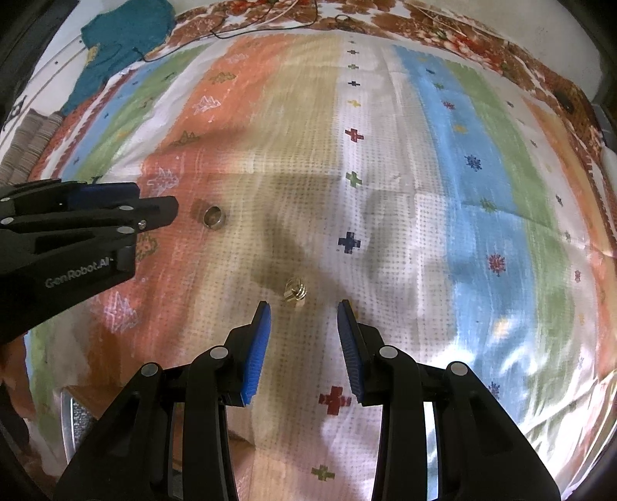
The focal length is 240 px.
Point (305,104) lies at roughly twenty-three centimetres from the camera.
Point (424,359) lies at roughly fourteen centimetres from the camera.
Point (276,449) lies at roughly twelve centimetres from the camera.
Point (378,219) lies at roughly eighteen centimetres from the camera.
